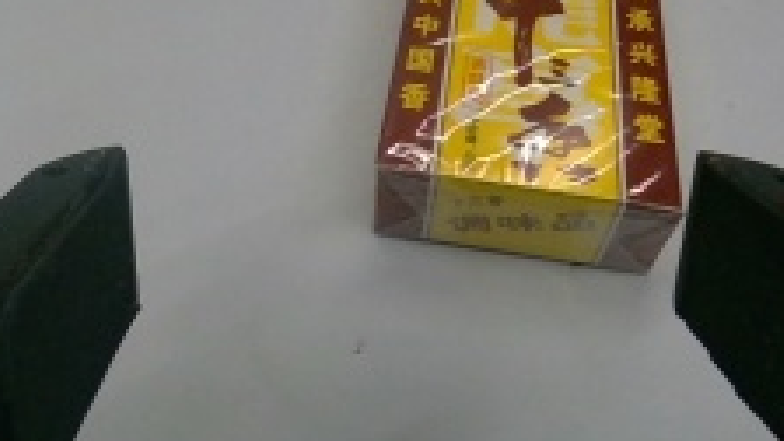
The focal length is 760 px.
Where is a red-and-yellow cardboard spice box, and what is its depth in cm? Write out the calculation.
Location: (530, 141)
Edges: (403, 33), (666, 73)
Apparent span = √((666 - 403)² + (73 - 33)²) = 266 px
Real span ≈ 5.6 cm
Distance from the camera = focal length × real span / apparent span = 760 × 5.6 / 266 = 16.0 cm
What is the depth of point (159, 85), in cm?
19.2
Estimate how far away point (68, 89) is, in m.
0.191
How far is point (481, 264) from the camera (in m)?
0.160
